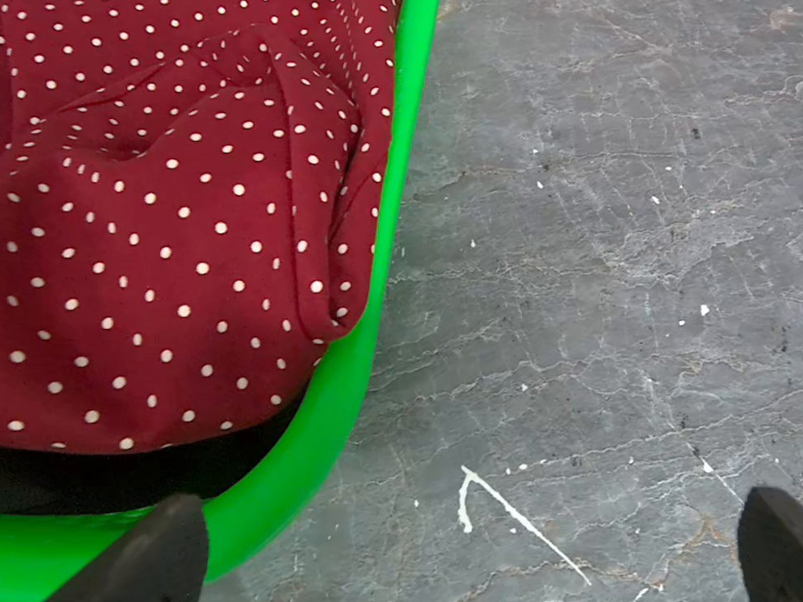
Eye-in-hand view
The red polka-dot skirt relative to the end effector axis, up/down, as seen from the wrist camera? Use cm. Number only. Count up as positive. +1.9
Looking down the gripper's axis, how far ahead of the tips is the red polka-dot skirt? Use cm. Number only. 15.8
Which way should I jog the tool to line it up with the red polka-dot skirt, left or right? left
